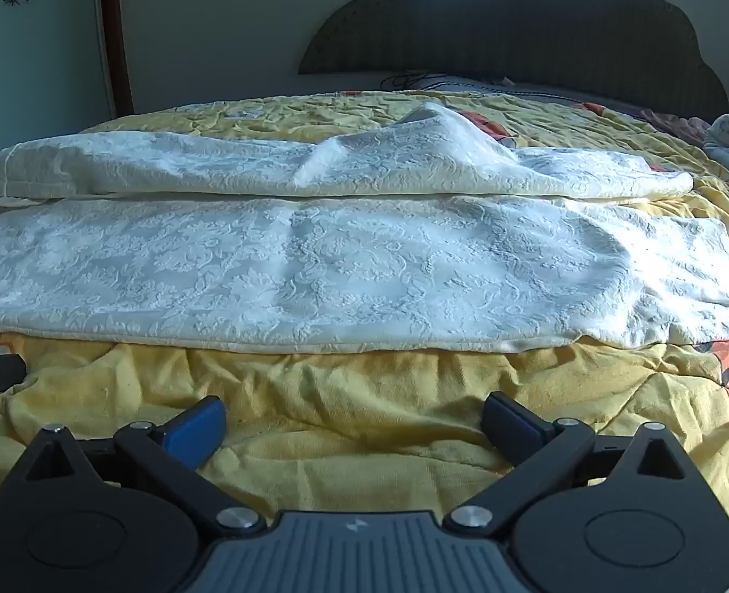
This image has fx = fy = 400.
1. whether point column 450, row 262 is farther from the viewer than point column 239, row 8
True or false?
false
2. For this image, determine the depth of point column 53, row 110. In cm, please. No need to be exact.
91
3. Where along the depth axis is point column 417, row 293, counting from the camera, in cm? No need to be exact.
20
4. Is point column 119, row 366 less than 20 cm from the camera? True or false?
true
